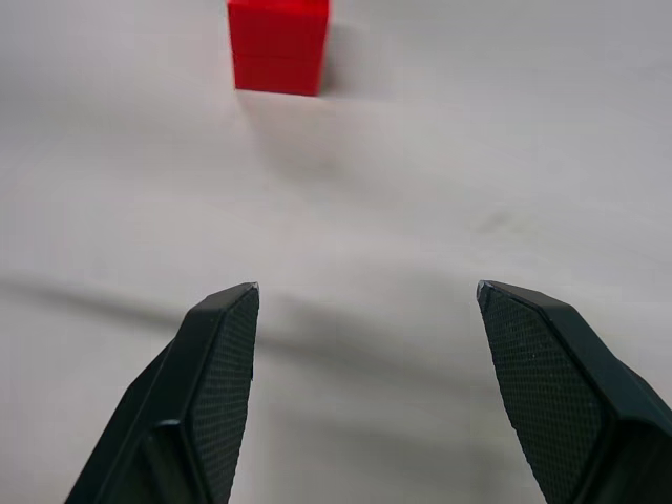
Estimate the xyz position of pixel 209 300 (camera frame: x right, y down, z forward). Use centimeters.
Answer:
(-2.4, 1.0, 8.2)

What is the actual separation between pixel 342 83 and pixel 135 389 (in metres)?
0.13

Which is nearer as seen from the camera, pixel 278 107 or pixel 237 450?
pixel 237 450

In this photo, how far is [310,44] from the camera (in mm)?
128

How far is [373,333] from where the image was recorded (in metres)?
0.12

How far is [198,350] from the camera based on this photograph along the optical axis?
0.07 m

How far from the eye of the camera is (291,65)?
0.14 metres

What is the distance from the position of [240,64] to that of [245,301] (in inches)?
3.44

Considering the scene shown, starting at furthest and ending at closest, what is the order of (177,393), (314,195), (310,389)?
(314,195) > (310,389) > (177,393)

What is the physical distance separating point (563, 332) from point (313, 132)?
0.357ft

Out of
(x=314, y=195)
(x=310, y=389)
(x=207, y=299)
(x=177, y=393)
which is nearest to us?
(x=177, y=393)

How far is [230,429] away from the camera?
7.5 centimetres

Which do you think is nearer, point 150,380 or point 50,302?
point 150,380

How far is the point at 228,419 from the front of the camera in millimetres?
74

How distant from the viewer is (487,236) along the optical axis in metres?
0.14

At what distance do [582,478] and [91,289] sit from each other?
122mm

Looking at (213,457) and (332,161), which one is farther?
(332,161)

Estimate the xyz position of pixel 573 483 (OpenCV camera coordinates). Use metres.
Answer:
(0.037, 0.036, 0.065)

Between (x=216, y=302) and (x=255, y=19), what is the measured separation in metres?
0.09

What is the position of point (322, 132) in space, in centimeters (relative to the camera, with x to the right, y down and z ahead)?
(-0.4, -4.3, 15.1)

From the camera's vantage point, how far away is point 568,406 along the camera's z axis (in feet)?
0.22

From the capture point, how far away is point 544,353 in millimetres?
73
